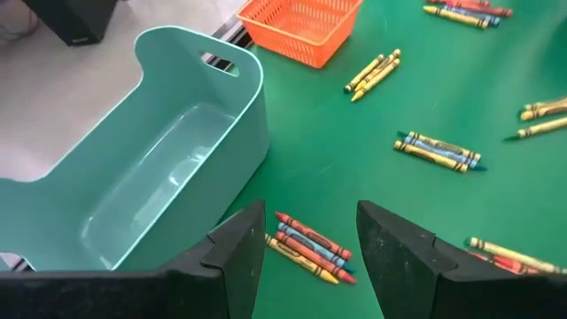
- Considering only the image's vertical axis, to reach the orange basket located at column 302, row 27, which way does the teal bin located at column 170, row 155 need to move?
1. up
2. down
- 1
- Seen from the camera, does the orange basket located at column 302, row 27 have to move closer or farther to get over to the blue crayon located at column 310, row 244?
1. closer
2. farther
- 1
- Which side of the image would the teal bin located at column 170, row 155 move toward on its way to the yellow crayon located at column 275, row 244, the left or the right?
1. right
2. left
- 1
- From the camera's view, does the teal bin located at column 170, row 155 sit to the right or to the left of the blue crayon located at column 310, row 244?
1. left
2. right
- 1
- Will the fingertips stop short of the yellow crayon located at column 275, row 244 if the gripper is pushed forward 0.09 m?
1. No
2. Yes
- 2
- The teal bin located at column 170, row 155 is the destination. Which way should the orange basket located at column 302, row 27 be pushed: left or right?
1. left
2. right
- 1
